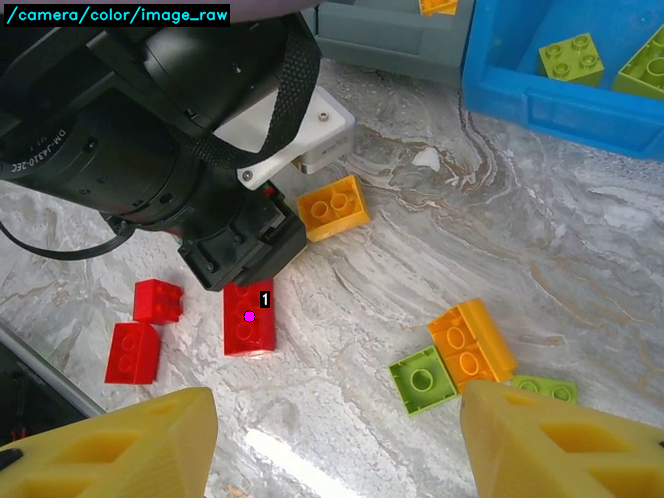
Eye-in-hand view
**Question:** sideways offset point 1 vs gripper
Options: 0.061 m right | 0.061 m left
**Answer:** 0.061 m left

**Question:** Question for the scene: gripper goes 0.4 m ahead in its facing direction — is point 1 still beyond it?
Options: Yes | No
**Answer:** No

